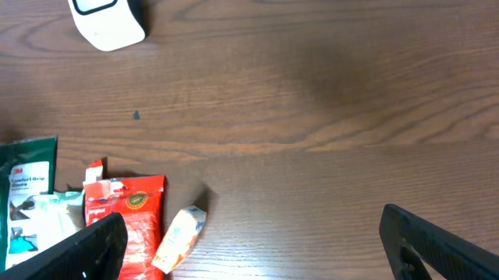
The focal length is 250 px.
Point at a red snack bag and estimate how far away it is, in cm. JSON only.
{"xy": [125, 195], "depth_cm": 35.3}
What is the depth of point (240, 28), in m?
0.399
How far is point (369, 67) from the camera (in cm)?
35.5
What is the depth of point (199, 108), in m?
0.383
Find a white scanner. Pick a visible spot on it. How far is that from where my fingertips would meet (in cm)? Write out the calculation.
Where the fingertips would meet: pixel (246, 231), depth: about 9.5 cm
White scanner: pixel (107, 19), depth: about 37.2 cm
Ahead = object depth - fingertip depth = 37.2 - 9.5 = 27.7 cm
Right of the fingertips: about -20.7 cm
Down from the fingertips: about -21.3 cm
Distance = sqrt(ahead^2 + right^2 + down^2) = sqrt(27.7^2 + (-20.7)^2 + (-21.3)^2) = 40.6 cm
